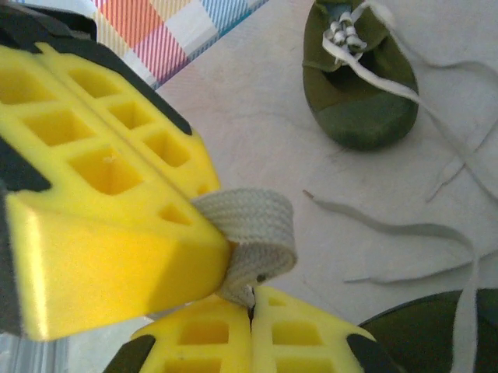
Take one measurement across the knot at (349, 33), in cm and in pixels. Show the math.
Real span ≈ 4.3 cm
Edge pixels: (333, 22), (367, 46)
Span in the image = √((367 − 333)² + (46 − 22)²) = 42 px
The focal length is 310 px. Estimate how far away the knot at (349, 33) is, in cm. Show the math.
Distance from the camera = focal length × real span / span in the image = 310 × 4.3 / 42 = 31.7 cm
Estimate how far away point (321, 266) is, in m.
0.246
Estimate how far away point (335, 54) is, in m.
0.305
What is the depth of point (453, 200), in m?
0.227
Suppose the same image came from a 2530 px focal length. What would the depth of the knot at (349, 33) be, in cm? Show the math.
Distance from the camera = focal length × real span / span in the image = 2530 × 4.3 / 42 = 259.0 cm
